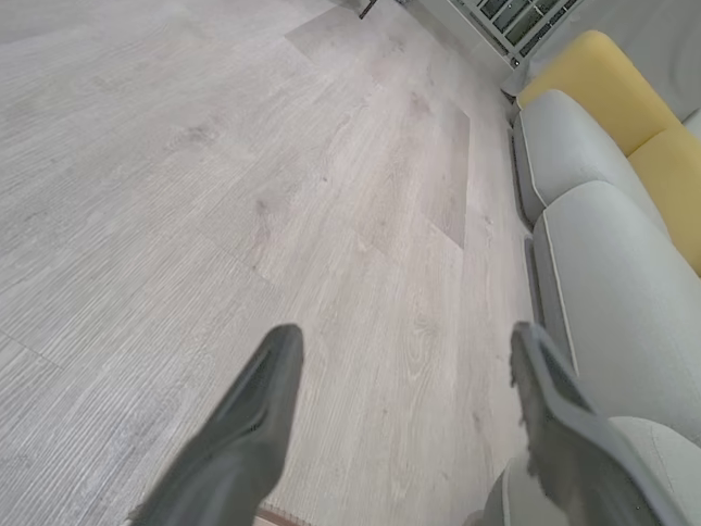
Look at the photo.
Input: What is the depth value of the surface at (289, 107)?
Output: 51.2 in.
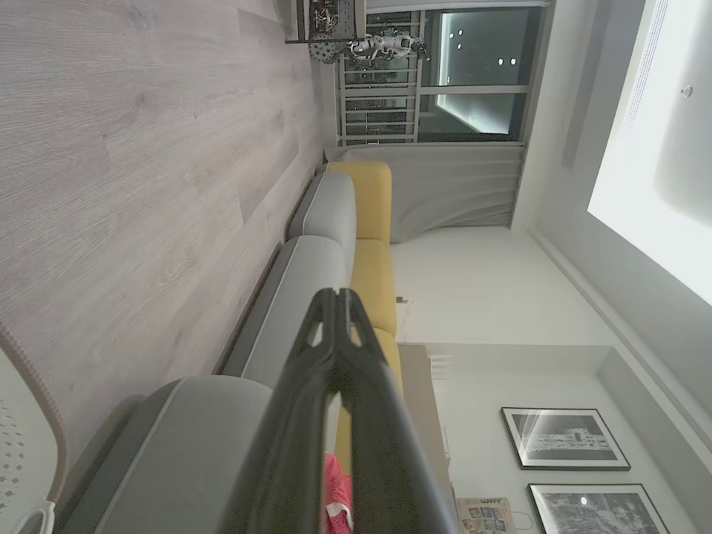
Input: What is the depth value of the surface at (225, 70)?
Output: 46.6 in.
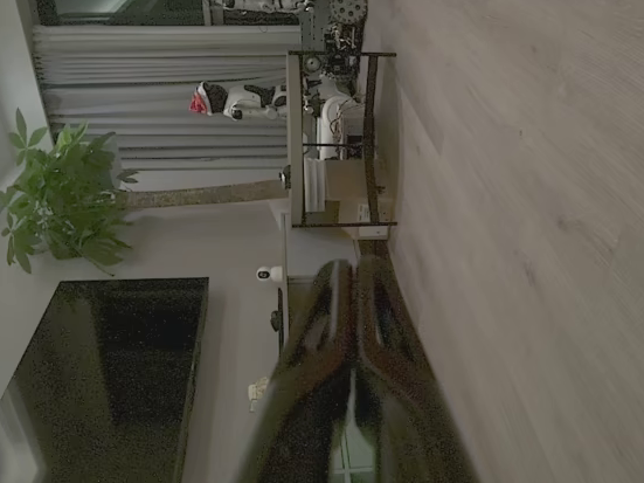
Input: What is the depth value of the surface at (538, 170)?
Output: 44.0 in.
